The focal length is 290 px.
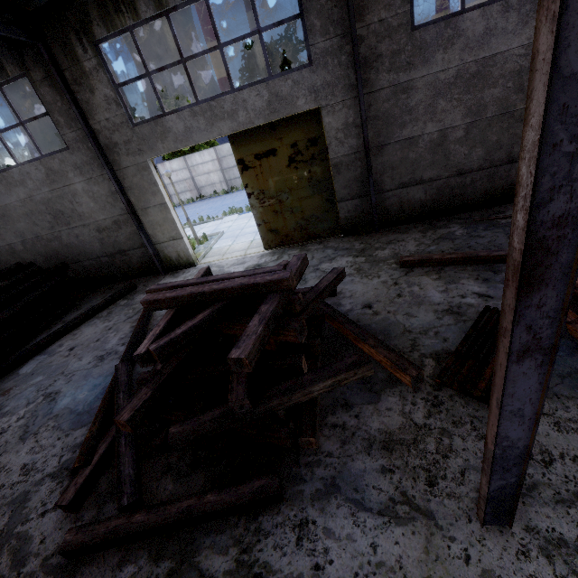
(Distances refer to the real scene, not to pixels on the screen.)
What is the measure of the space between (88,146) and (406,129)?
31.9 ft

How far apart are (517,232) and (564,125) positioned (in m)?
0.44

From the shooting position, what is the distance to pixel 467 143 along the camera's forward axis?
799 cm

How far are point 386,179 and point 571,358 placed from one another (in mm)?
6415

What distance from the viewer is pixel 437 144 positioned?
808 centimetres

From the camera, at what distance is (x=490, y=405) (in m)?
2.03

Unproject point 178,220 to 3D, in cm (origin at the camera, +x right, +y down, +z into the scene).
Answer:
(-397, -245, 1038)

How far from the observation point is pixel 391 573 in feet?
8.70

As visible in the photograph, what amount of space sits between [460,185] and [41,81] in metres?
12.6

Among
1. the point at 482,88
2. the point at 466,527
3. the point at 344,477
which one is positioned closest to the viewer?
the point at 466,527

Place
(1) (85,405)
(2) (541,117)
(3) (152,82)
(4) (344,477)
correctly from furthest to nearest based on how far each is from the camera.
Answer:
(3) (152,82) > (1) (85,405) > (4) (344,477) > (2) (541,117)

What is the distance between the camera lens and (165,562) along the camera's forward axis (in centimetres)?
318

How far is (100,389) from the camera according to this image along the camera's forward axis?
611 centimetres

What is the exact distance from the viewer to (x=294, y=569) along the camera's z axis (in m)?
2.85

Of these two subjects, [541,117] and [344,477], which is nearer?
[541,117]

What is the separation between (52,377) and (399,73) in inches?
452

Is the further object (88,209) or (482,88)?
(88,209)

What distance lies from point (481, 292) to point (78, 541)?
7.22m

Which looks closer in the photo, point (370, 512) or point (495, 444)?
point (495, 444)

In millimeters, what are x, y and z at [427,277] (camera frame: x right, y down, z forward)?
(3120, -254, 6504)

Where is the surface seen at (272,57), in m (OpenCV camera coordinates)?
(-1.23, -17.11, 21.34)

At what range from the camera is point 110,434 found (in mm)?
4621

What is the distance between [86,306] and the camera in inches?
413
